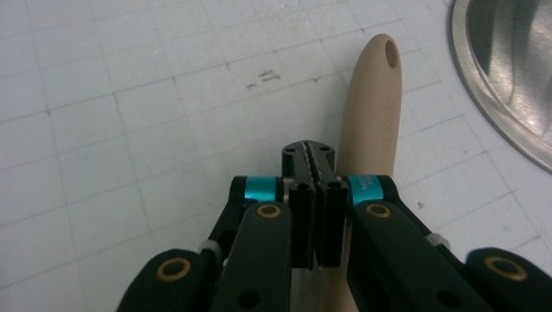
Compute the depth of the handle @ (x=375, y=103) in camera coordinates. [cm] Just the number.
10.7
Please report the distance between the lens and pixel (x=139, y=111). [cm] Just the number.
11.2
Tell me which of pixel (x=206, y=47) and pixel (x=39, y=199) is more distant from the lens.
pixel (x=206, y=47)
